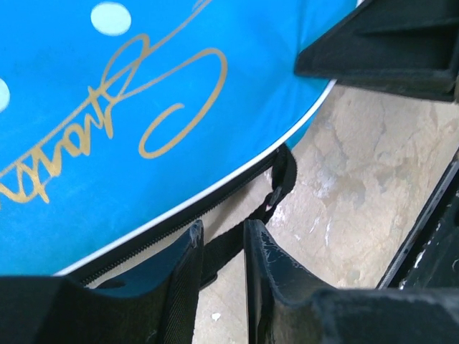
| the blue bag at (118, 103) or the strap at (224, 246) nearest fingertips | The strap |
